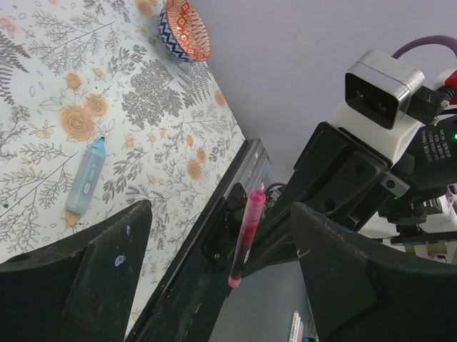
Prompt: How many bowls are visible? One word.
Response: One

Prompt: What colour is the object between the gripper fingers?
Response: Pink

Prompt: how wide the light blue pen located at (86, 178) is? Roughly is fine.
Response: roughly 24 millimetres

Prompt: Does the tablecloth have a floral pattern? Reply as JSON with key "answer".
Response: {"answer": "yes"}

